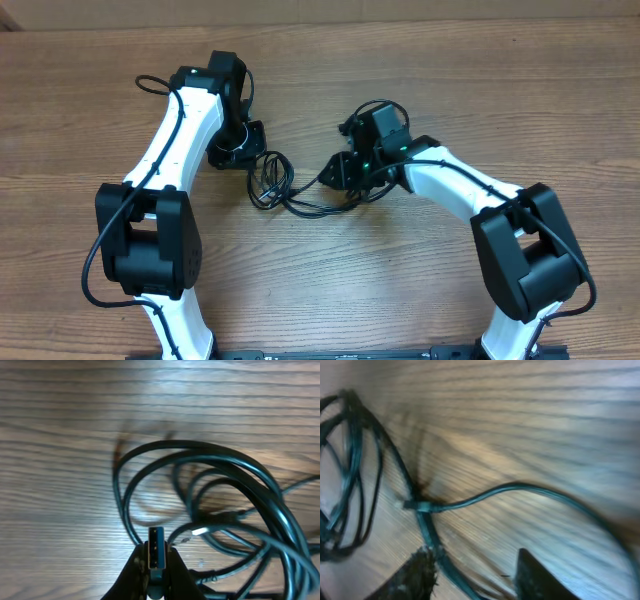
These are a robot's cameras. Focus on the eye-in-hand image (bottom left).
Tell me which of the point at (x=140, y=553) and the point at (x=106, y=392) is more distant from the lens. Answer: point at (x=106, y=392)
How far from the camera would you say the point at (x=32, y=531) is? Measure in cm. Answer: 18.0
13 centimetres — is the point at (x=197, y=507) closer than that to the camera? (Y/N) Answer: N
Looking at this photo, what's the depth of the point at (x=177, y=532)? Measure in cm. Answer: 19.5
Between the point at (x=82, y=568) and the point at (x=73, y=502), which is further from where the shot was taken? Answer: point at (x=82, y=568)
need distance the point at (x=177, y=532) to the point at (x=73, y=502)
Measure in cm. Answer: 9.3
Can you estimate how far the point at (x=32, y=531) is from the point at (x=197, y=507)? Measure in cm. Answer: 14.0
